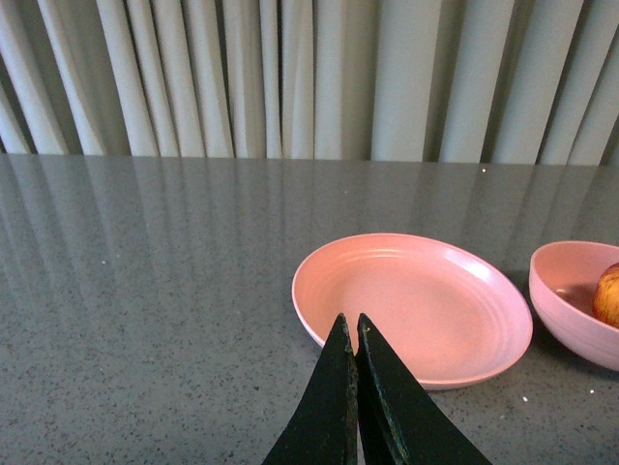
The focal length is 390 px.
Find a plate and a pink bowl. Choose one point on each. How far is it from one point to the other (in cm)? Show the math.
Plate: pixel (450, 314), depth ~ 33.5 cm
Pink bowl: pixel (568, 268), depth ~ 35.3 cm
Gap in the image plane ~ 12.2 cm
Depth gap = 35.3 - 33.5 = 1.8 cm
Distance = sqrt(gap in the image plane**2 + depth gap**2) = sqrt(12.2**2 + 1.8**2) = 12.3 cm
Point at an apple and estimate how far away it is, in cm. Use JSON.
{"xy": [606, 291], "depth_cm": 29.8}
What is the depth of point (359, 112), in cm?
69.3
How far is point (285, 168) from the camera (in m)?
0.680
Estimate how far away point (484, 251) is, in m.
0.443
